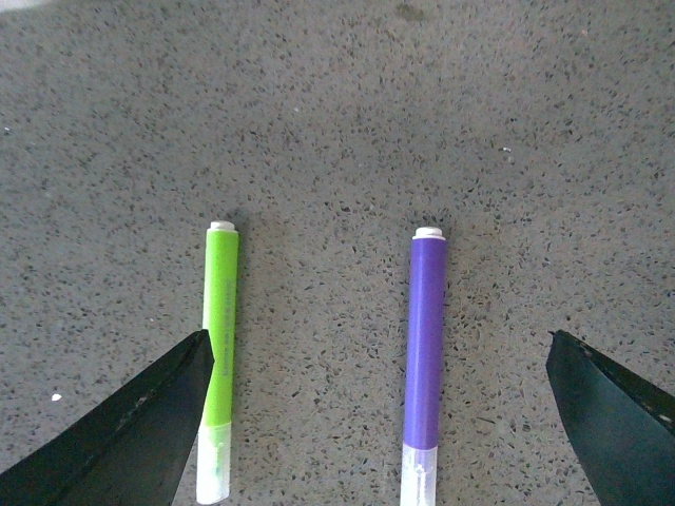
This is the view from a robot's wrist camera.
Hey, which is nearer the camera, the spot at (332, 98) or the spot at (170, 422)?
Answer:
the spot at (170, 422)
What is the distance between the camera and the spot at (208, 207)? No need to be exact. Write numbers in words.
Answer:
twenty-two centimetres
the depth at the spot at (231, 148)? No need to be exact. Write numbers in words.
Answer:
twenty-two centimetres
